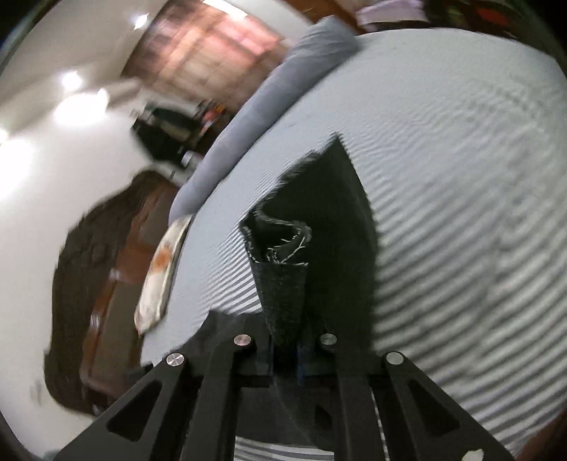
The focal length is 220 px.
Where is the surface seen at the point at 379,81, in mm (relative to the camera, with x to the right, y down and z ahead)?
(249, -389, 427)

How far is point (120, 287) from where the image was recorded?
110.5 centimetres

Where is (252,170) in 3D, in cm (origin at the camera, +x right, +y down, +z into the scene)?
(-11.3, -22.1, 77.5)

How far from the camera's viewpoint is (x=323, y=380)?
0.060m

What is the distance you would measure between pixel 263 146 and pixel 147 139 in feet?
6.383

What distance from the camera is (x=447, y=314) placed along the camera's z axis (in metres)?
0.144

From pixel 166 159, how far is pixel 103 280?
1.534m

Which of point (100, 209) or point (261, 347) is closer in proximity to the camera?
point (261, 347)

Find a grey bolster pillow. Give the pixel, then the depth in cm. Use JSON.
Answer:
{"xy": [269, 103], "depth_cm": 90.2}

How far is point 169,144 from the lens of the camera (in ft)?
6.851

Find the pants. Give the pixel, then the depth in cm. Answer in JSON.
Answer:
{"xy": [283, 294], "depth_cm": 7.1}

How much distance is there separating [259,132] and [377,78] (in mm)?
661

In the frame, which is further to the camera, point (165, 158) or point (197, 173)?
point (165, 158)

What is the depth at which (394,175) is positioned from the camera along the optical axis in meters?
0.271

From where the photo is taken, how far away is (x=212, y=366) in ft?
0.197

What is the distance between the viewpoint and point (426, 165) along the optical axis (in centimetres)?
23.4

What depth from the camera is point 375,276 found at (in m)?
0.225

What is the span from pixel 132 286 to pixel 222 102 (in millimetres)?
2985
